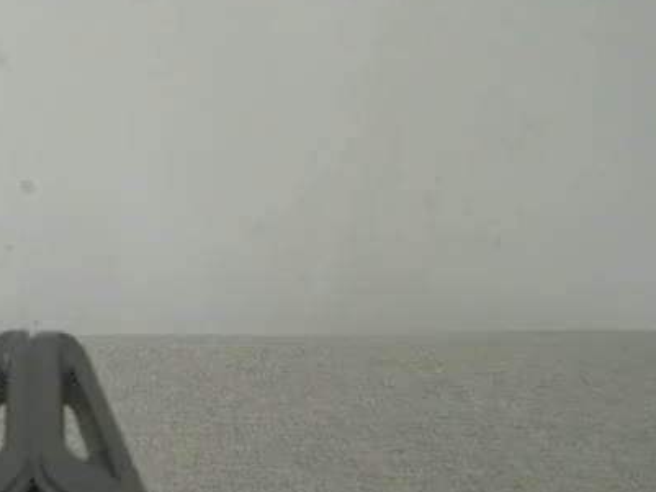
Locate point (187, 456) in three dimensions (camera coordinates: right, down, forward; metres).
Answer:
(-0.055, 0.087, 0.330)

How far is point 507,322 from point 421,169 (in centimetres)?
13.4

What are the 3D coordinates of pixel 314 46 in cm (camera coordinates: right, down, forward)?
(-0.9, -12.2, 52.1)

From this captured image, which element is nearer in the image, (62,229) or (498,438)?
(498,438)

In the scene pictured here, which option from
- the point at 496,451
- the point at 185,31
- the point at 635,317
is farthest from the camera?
the point at 635,317

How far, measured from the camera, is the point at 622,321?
64.1 centimetres

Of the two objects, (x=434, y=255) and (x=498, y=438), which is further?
(x=434, y=255)

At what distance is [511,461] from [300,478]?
0.084 meters

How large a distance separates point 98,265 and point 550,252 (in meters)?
0.301

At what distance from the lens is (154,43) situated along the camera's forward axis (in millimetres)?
501

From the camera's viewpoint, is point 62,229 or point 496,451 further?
point 62,229

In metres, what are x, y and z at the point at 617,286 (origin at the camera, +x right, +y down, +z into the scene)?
(0.183, 0.028, 0.629)

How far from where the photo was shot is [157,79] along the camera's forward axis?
20.11 inches

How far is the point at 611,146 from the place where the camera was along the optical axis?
0.582 m

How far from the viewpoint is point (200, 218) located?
55.8 cm

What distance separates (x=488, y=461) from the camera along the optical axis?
35.5cm

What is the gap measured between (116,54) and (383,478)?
0.306m

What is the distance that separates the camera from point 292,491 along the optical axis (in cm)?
31.9

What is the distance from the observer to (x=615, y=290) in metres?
0.630

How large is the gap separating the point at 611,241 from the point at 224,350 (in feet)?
0.994

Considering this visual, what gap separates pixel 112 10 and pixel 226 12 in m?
0.070

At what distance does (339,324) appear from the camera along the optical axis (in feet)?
2.003

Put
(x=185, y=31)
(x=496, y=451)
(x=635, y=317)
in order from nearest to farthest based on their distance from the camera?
(x=496, y=451), (x=185, y=31), (x=635, y=317)
